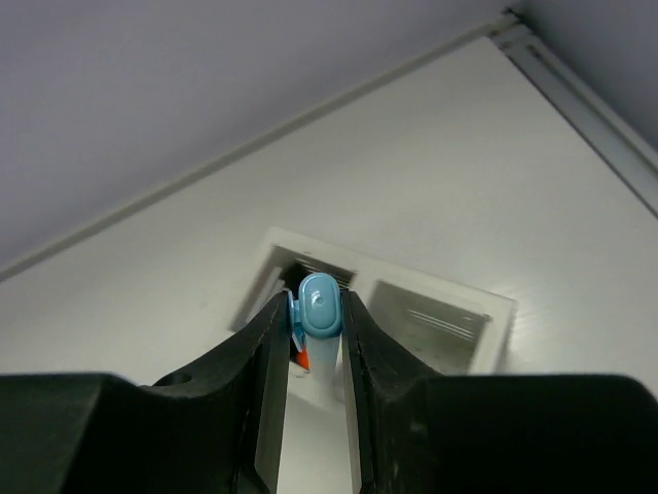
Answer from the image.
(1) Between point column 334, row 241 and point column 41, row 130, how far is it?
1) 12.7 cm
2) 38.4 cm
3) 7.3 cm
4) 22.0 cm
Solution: 2
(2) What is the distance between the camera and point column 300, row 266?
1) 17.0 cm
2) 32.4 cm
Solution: 2
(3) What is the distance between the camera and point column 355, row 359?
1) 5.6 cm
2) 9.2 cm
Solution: 2
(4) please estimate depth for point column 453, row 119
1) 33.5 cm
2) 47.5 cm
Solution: 2
